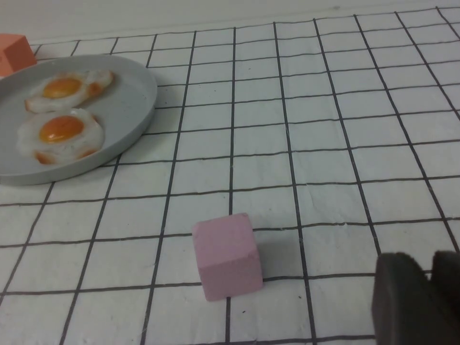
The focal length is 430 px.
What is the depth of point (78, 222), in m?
0.32
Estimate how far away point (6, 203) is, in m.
0.34
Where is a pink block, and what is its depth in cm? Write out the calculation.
Position in the image: (224, 241)
Edge pixels: (218, 218), (236, 295)
Apparent size = sqrt((236 - 218)**2 + (295 - 218)**2) = 79 px
Actual size ~ 4.7 cm
Depth = focal length * actual size / apparent size = 430 * 4.7 / 79 = 25.6 cm
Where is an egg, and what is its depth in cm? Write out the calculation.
Position in the image: (60, 135)
Edge pixels: (16, 143), (103, 130)
Apparent size = sqrt((103 - 16)**2 + (143 - 130)**2) = 88 px
Actual size ~ 7.5 cm
Depth = focal length * actual size / apparent size = 430 * 7.5 / 88 = 36.6 cm
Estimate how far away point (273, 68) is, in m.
0.46
